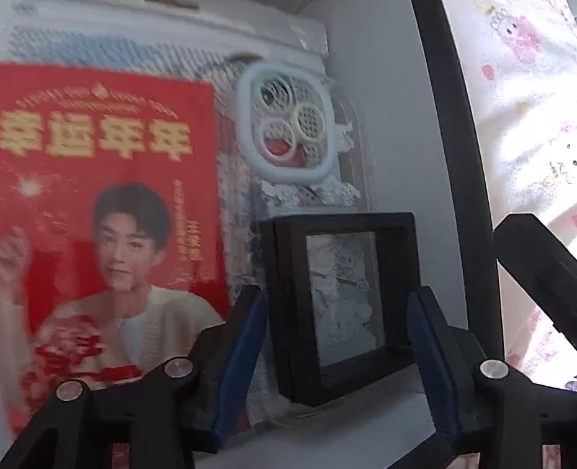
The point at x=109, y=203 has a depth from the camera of 5.2 inches.
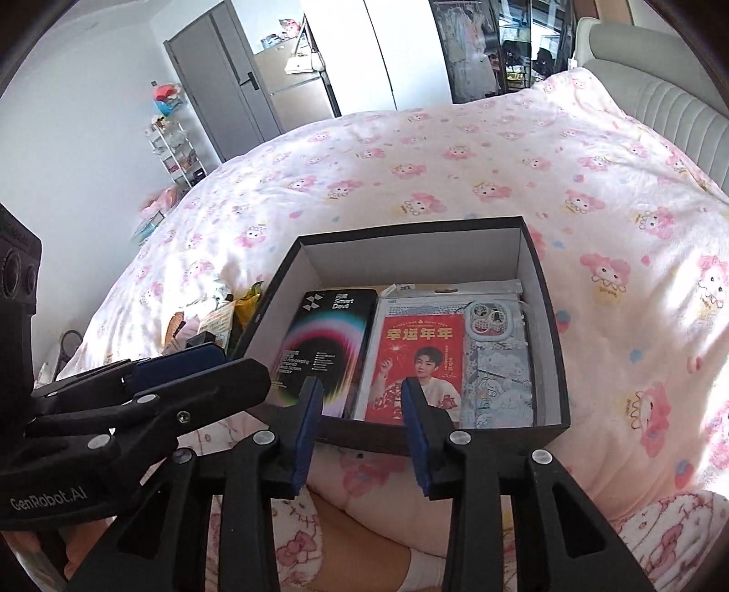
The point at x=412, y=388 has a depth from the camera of 4.4 inches.
